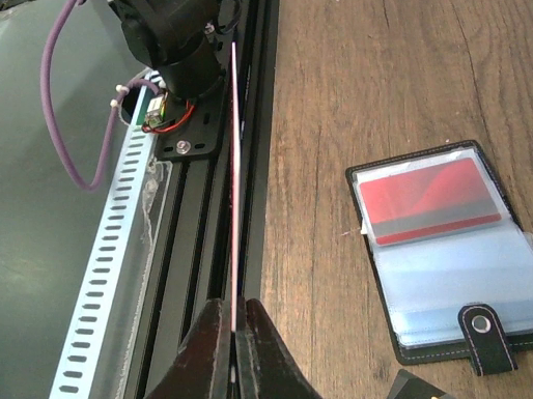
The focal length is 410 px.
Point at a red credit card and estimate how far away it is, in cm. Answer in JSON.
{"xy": [441, 198], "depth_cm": 29.8}
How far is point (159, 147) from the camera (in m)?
0.427
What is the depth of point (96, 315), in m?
0.356
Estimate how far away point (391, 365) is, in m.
0.267
